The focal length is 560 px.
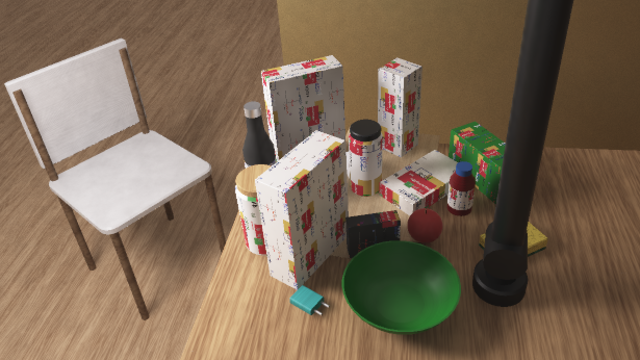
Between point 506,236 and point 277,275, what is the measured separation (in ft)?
1.268

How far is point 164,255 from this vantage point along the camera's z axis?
2.332m

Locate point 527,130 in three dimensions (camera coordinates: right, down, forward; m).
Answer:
(0.268, -0.064, 0.716)

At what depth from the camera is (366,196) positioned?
1134 millimetres

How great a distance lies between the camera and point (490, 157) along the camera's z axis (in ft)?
3.525

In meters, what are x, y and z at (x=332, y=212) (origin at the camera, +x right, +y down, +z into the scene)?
(0.022, 0.057, 0.972)

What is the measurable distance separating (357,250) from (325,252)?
5.8 centimetres

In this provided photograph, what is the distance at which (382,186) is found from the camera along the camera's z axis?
3.675ft

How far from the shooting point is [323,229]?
0.964 m

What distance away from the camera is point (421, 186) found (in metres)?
1.103

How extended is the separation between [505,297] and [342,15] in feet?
2.710

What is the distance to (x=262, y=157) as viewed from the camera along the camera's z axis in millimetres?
1039

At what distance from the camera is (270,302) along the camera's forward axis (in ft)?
3.103

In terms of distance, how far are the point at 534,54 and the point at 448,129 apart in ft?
3.013

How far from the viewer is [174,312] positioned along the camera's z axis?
2097 millimetres

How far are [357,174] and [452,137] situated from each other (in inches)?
8.86

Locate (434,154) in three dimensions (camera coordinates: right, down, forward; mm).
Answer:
(244, -54, 1184)
